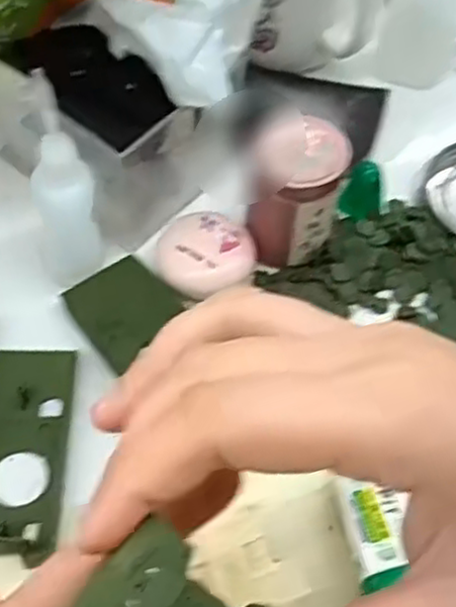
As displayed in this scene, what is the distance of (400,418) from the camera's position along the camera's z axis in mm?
143

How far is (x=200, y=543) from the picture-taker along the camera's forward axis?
27.4 centimetres

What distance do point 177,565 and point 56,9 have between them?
333 millimetres

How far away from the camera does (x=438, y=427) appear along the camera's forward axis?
5.59 inches

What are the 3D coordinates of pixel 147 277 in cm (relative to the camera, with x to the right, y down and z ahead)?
(-4.1, -1.3, 37.1)

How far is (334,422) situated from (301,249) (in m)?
0.234

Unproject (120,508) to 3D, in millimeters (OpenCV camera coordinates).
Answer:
(-23, 44, 152)

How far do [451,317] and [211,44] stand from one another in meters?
0.173

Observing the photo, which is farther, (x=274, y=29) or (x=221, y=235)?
(x=274, y=29)

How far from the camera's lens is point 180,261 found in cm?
36.4

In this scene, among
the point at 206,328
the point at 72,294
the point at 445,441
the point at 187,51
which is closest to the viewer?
the point at 445,441

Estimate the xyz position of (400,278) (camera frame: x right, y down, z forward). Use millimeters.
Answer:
(88, -12, 382)

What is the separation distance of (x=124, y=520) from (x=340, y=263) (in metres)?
0.253

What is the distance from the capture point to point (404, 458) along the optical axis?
143mm

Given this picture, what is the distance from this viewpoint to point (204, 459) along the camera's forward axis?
148 millimetres

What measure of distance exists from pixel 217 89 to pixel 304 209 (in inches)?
2.68

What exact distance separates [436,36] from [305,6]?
0.080 meters

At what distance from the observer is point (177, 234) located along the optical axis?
373 mm

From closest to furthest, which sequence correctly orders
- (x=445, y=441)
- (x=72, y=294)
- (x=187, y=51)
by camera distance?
(x=445, y=441) → (x=187, y=51) → (x=72, y=294)

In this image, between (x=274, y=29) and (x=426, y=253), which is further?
(x=274, y=29)

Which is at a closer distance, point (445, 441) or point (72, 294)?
point (445, 441)

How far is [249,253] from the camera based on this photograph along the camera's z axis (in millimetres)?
372

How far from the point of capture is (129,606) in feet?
0.482
